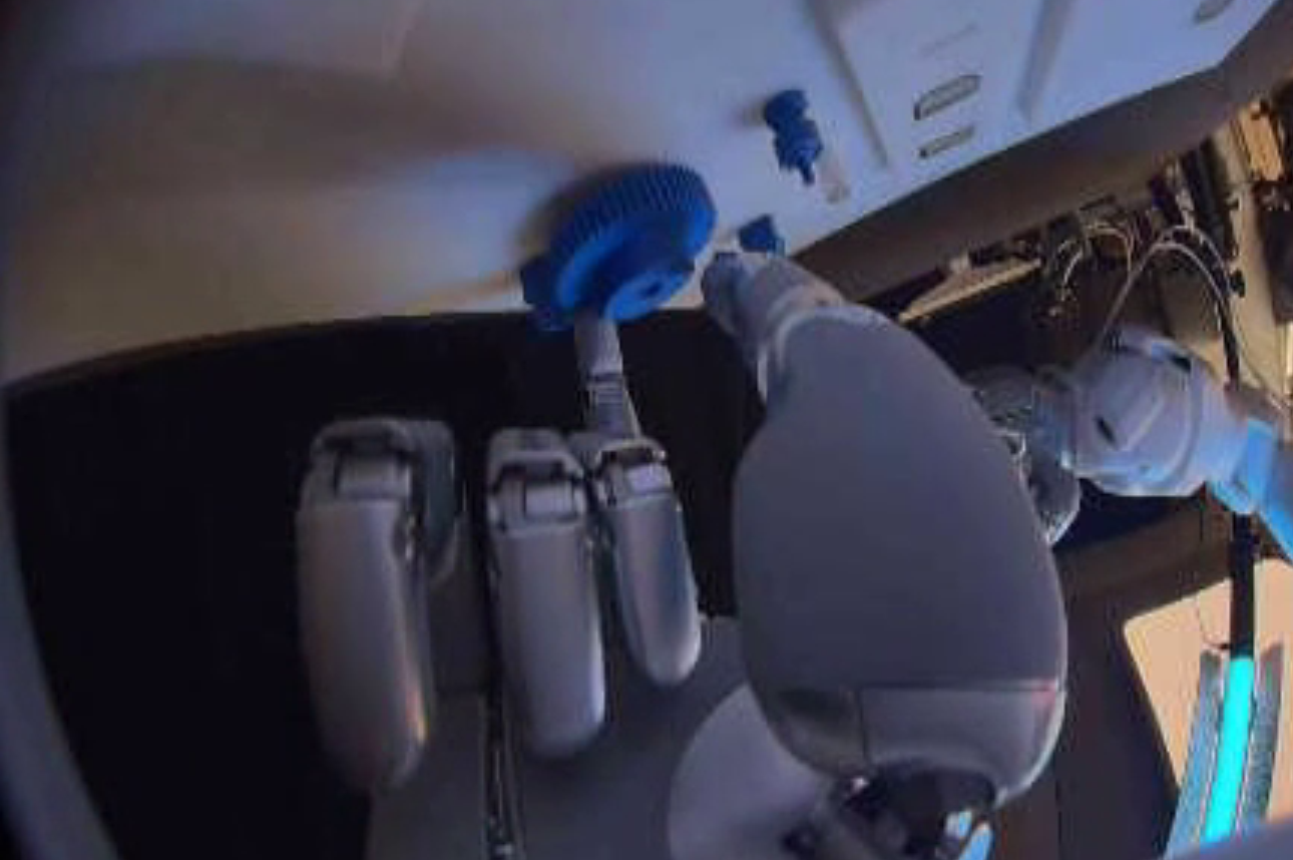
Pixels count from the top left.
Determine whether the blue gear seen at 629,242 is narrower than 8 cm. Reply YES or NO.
YES
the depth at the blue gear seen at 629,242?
~12.5 cm
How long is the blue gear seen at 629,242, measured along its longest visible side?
~7.2 cm
